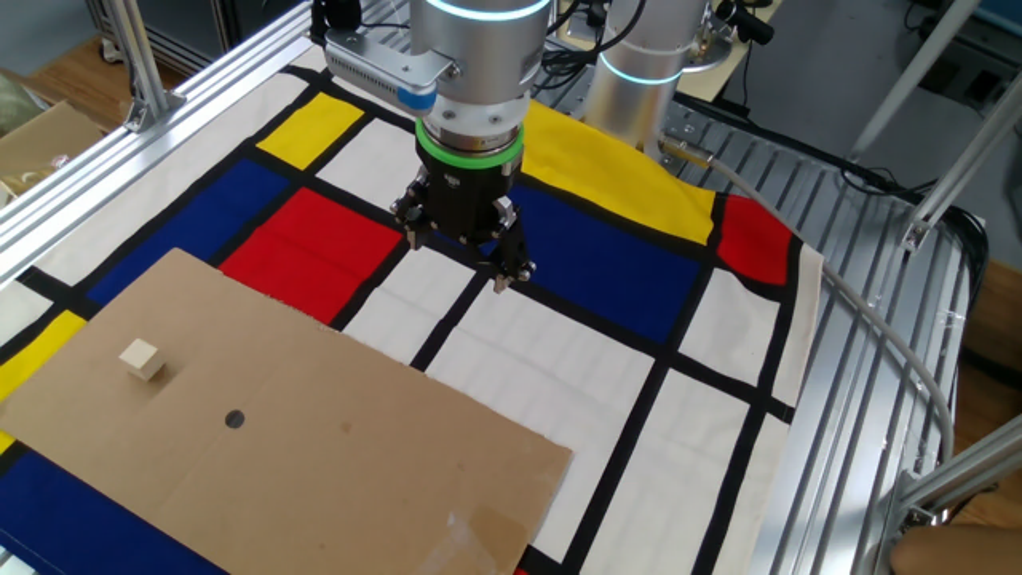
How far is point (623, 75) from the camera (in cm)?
101.9
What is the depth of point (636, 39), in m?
0.97
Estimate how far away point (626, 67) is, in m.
1.01
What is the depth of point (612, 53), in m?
1.01
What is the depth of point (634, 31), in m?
0.96
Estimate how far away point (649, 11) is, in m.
0.94
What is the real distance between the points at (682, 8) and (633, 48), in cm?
8.4
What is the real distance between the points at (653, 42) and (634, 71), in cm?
5.2
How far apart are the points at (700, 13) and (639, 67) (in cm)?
10.3
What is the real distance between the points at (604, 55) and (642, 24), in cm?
9.4
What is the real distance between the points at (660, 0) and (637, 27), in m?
0.05
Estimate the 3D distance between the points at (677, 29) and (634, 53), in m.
0.07
